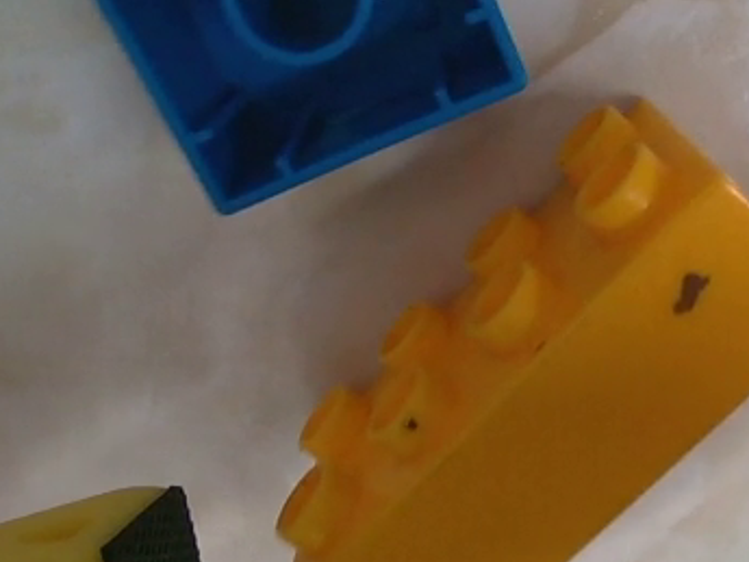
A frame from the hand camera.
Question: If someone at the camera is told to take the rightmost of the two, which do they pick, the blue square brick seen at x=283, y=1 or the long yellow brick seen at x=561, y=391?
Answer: The long yellow brick

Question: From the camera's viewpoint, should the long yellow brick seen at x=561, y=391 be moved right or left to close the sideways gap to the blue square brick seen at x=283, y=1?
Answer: Left

